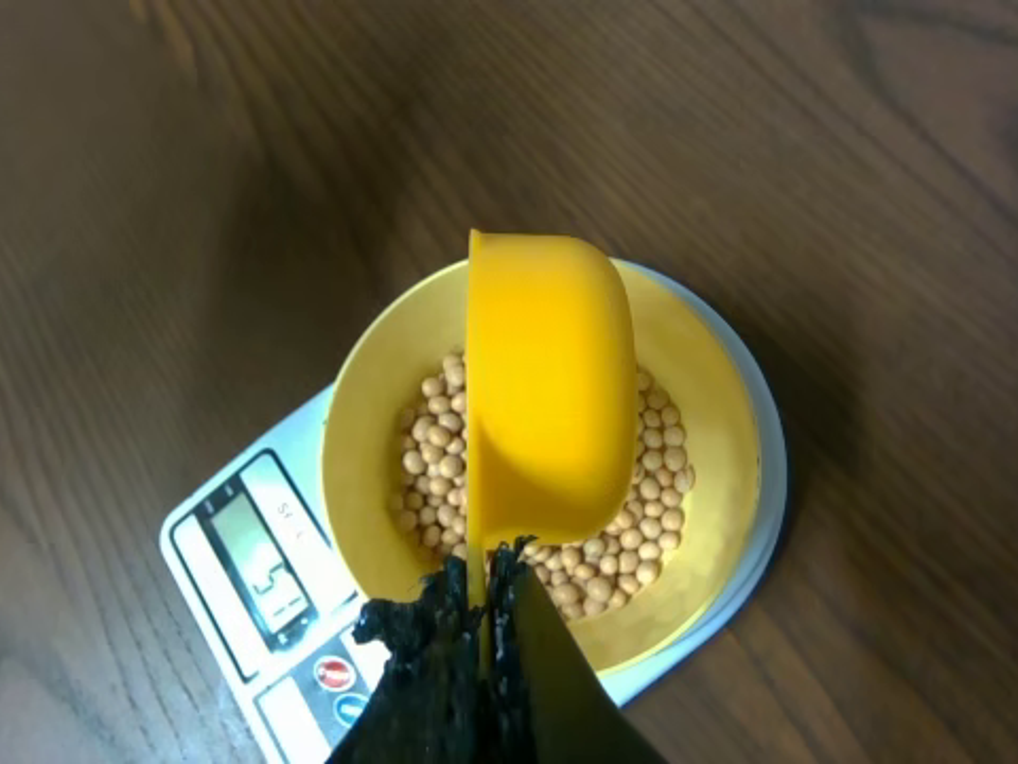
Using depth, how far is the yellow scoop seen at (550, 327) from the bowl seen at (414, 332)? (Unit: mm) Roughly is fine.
105 millimetres

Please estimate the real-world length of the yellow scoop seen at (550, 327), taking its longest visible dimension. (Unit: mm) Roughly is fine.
56 millimetres

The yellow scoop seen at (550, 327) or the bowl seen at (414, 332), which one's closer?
the yellow scoop

